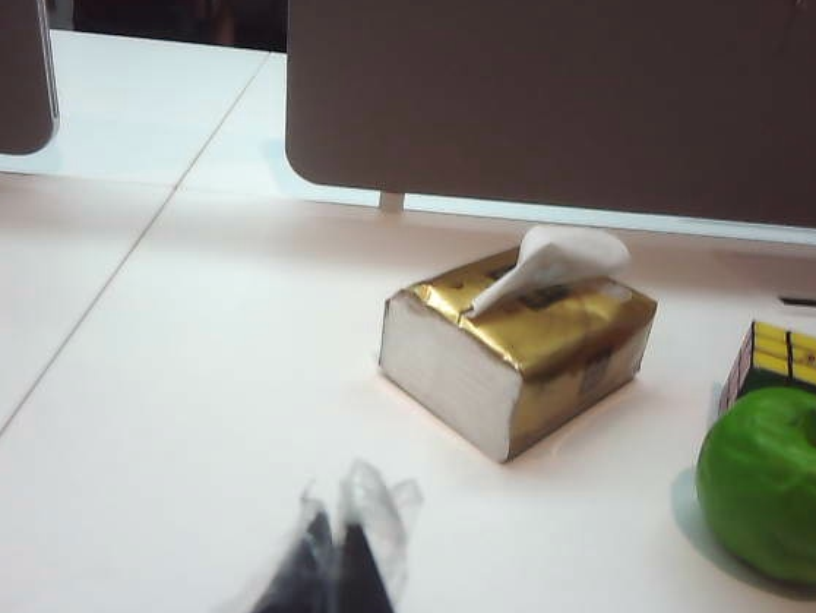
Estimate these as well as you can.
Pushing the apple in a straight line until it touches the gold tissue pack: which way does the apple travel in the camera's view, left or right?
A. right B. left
B.

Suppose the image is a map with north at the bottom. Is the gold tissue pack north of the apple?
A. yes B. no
B.

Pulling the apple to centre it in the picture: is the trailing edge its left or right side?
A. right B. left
A.

